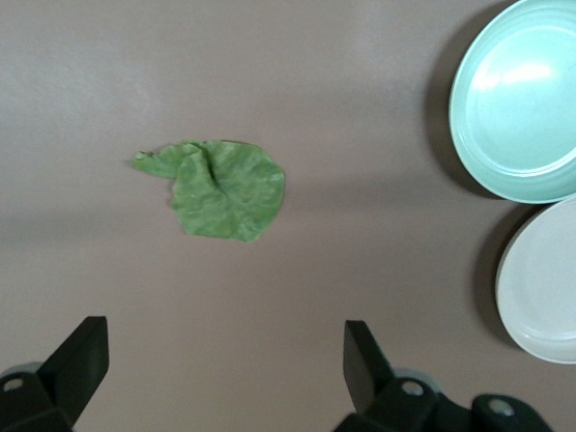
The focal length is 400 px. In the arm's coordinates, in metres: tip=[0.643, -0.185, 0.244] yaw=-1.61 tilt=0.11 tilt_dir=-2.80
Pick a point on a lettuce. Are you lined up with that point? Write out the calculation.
Lettuce: at (218, 188)
Spot straight below the gripper: (231, 203)
Error right in the image ≈ -0.012 m
Error up in the image ≈ 0.017 m
Image right, in the arm's axes = (cos(yaw), sin(yaw)) = (cos(-1.61), sin(-1.61)) = (-0.039, -0.999)
Image up, in the arm's axes = (-sin(yaw), cos(yaw)) = (0.999, -0.039)
Move = error right × image right + error up × image up = -0.012 × (-0.039, -0.999) + 0.017 × (0.999, -0.039) = (0.017, 0.011) m
Goal = tip + move = (0.643, -0.185) + (0.017, 0.011) = (0.660, -0.174) m
Length of the move = √(0.017² + 0.011²) = 0.02025 m
Lined up (within 0.02 m)? 0.02025 ≥ 0.02, so no
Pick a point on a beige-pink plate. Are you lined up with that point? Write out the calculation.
Beige-pink plate: at (549, 286)
Spot straight below the gripper: (231, 203)
Error right in the image ≈ 0.344 m
Error up in the image ≈ -0.105 m
Image right, in the arm's axes = (cos(yaw), sin(yaw)) = (cos(-1.61), sin(-1.61)) = (-0.039, -0.999)
Image up, in the arm's axes = (-sin(yaw), cos(yaw)) = (0.999, -0.039)
Move = error right × image right + error up × image up = 0.344 × (-0.039, -0.999) + (-0.105) × (0.999, -0.039) = (-0.118, -0.340) m
Goal = tip + move = (0.643, -0.185) + (-0.118, -0.340) = (0.525, -0.525) m
Length of the move = √((-0.118)² + (-0.340)²) = 0.360 m
Lined up (within 0.02 m)? 0.360 ≥ 0.02, so no
